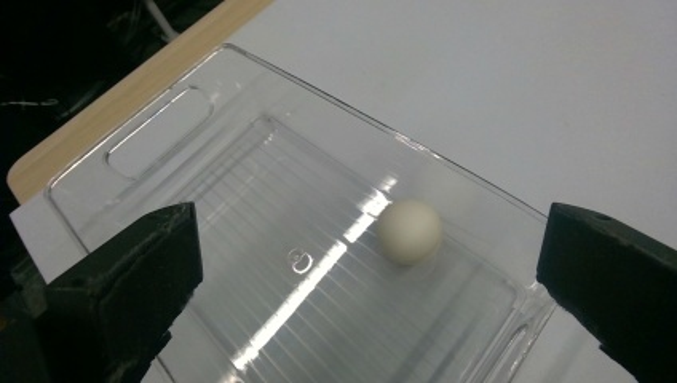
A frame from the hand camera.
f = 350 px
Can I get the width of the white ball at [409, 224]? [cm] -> roughly 3.9 cm
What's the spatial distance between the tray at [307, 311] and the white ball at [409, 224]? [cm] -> approx 8.7 cm
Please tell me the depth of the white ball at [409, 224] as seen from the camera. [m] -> It's 0.209 m away.
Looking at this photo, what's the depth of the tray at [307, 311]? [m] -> It's about 0.224 m away.
